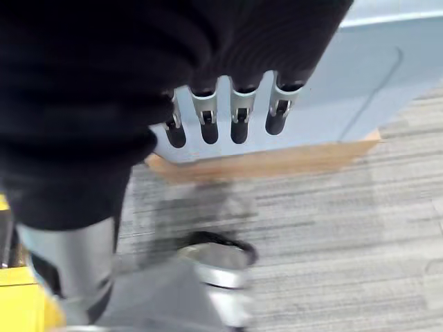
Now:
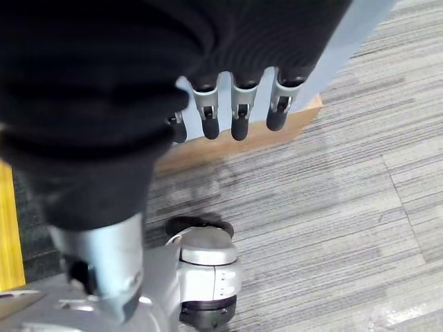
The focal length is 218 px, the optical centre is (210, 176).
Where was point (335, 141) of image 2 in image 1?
[383, 178]
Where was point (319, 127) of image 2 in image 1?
[366, 162]
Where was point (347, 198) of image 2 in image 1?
[393, 239]
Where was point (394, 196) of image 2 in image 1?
[441, 245]
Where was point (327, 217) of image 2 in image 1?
[370, 256]
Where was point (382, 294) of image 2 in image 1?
out of view
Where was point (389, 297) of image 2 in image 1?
out of view
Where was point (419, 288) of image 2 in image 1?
out of view
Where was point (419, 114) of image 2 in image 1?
out of view
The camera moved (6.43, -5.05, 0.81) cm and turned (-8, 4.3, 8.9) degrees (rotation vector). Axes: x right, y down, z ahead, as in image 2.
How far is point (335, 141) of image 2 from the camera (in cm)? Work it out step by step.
In image 1: (383, 178)
Lens distortion: small
Corrected for the turn = (383, 178) rotated by (8, -4.3, -8.9) degrees = (356, 124)
Shift in x = 356 − 335 = 21 px
Pixels from centre = 356 − 210 = 146 px
Depth = (focal length × move right − pixels from centre × move ahead) / shift = (218 × 6.43 − 146 × 0.81) / 21 = (1401.74 − 118.26) / 21 = 1283.48 / 21 = 61.1 cm
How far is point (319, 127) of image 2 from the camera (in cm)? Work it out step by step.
In image 1: (366, 162)
Lens distortion: small
Corrected for the turn = (366, 162) rotated by (8, -4.3, -8.9) degrees = (340, 110)
Shift in x = 340 − 319 = 21 px
Pixels from centre = 340 − 210 = 130 px
Depth = (focal length × move right − pixels from centre × move ahead) / shift = (218 × 6.43 − 130 × 0.81) / 21 = (1401.74 − 105.3) / 21 = 1296.44 / 21 = 61.7 cm
